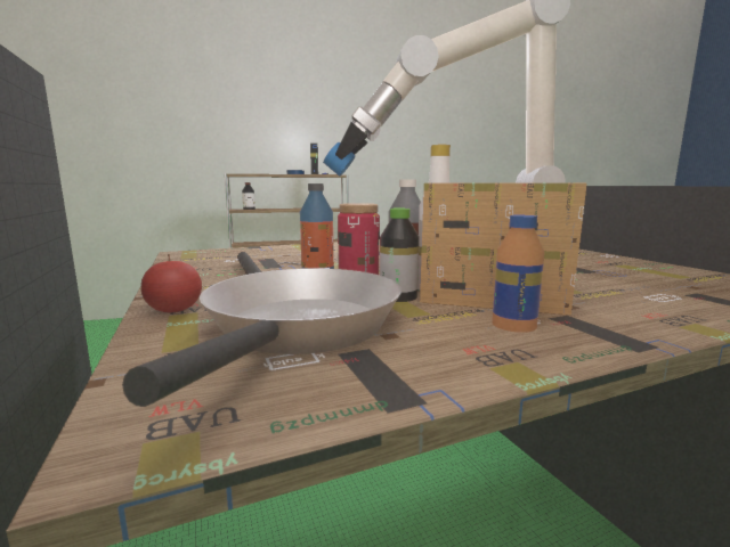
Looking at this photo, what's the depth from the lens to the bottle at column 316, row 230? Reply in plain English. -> Its depth is about 0.734 metres.
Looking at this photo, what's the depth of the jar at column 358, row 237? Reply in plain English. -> Its depth is about 0.669 metres.
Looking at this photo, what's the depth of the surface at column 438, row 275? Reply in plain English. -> Its depth is about 0.565 metres.
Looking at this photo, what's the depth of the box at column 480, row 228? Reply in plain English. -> Its depth is about 0.535 metres.
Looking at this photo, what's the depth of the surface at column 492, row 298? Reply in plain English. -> Its depth is about 0.550 metres.
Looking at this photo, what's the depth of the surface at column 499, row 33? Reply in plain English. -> Its depth is about 0.763 metres.
